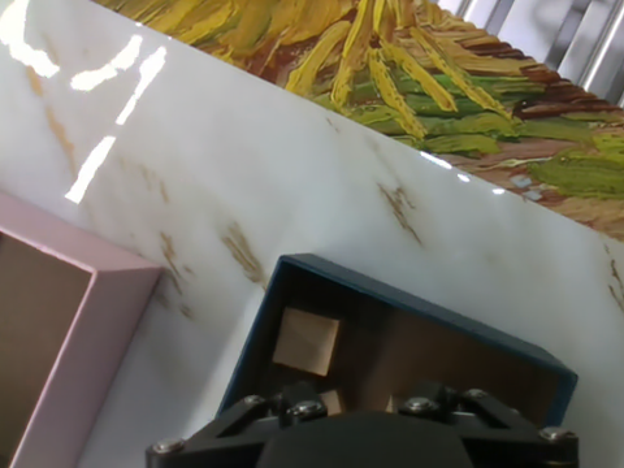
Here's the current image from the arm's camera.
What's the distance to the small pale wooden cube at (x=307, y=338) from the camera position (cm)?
31.3cm from the camera.
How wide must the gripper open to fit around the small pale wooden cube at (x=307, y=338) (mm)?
Maybe 29mm.
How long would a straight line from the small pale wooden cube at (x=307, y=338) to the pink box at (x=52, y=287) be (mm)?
About 164mm apart.
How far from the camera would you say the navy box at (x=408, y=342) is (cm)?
I'd say 33.7cm.
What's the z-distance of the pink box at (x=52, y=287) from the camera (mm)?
Close to 354mm.
